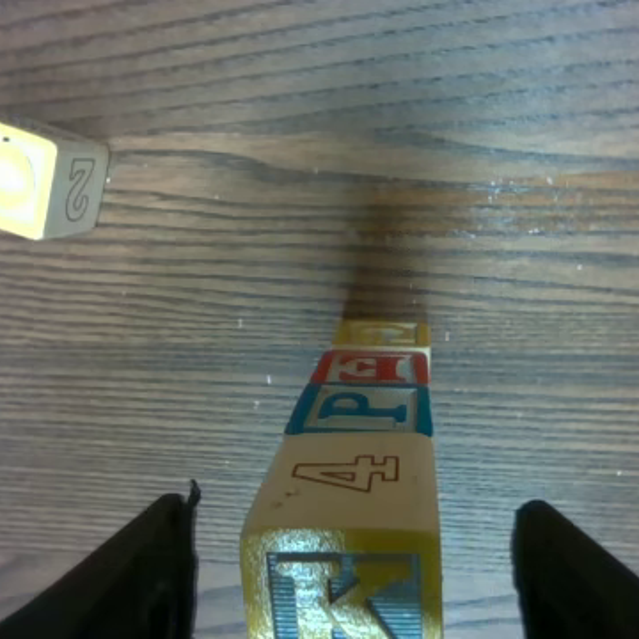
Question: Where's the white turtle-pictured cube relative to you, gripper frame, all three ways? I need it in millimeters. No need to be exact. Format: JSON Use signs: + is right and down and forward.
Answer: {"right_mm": -98, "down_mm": -42, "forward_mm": 94}

